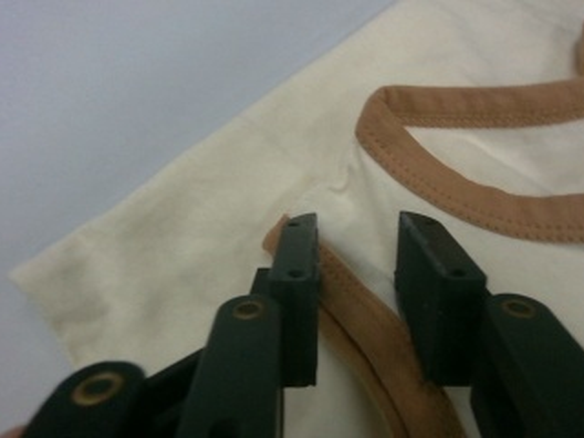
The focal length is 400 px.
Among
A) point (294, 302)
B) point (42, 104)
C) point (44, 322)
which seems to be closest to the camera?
point (294, 302)

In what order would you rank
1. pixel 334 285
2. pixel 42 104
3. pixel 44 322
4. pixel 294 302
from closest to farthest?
pixel 294 302 < pixel 334 285 < pixel 44 322 < pixel 42 104

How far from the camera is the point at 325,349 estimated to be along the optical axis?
3.70 inches

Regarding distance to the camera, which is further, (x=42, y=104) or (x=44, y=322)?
(x=42, y=104)

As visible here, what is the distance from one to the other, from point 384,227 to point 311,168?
0.030 metres

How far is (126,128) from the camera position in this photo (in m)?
0.142

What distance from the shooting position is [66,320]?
11.2 cm

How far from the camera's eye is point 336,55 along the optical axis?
15.2 cm

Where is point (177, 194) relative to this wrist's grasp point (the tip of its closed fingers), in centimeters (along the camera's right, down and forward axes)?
(-5.1, -1.4, 0.2)

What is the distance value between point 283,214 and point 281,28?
0.085m

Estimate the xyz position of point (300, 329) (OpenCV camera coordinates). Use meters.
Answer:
(0.002, 0.021, 0.074)

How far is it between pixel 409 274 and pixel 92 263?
78mm

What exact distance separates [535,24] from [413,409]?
0.161 meters

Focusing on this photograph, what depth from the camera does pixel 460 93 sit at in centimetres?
12.9

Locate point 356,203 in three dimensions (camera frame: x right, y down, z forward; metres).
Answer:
(0.019, -0.005, 0.115)

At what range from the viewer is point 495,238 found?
0.360 ft

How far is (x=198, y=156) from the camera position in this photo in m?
0.128

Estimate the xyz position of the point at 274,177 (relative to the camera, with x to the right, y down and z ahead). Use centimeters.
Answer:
(-0.5, -1.2, 12.2)

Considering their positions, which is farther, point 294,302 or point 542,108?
point 542,108

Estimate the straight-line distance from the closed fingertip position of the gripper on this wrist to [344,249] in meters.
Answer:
0.008

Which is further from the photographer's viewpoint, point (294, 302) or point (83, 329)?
point (83, 329)

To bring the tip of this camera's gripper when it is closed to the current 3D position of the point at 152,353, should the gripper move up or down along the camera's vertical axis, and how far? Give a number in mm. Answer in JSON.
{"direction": "down", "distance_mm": 25}

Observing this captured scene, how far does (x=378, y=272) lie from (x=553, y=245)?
0.175ft

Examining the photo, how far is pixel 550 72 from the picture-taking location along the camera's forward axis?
0.143 metres

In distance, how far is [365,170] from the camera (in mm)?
119

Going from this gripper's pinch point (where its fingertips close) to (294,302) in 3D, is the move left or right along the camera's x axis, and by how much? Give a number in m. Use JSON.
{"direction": "left", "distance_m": 0.019}

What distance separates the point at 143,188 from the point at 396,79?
9.5 cm
